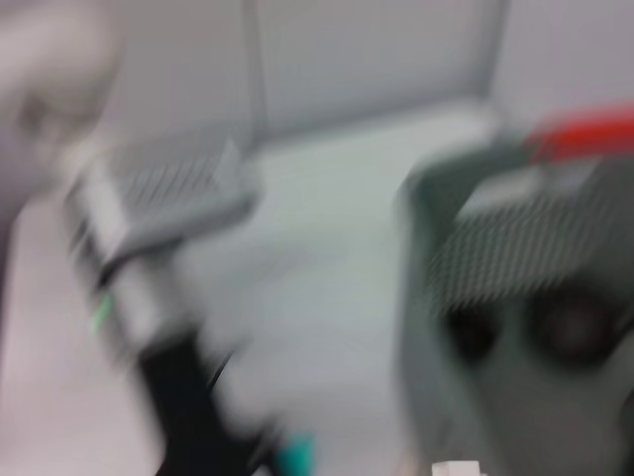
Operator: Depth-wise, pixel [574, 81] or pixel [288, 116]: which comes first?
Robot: pixel [574, 81]
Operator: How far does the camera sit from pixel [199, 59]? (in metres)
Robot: 0.662
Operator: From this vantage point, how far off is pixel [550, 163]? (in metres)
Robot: 0.470
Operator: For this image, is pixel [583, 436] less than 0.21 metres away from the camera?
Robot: no
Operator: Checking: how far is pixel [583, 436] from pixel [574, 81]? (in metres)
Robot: 0.340
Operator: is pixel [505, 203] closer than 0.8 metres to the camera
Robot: yes
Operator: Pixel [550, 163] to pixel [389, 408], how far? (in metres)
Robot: 0.244
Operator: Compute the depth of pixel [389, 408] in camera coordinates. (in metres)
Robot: 0.525
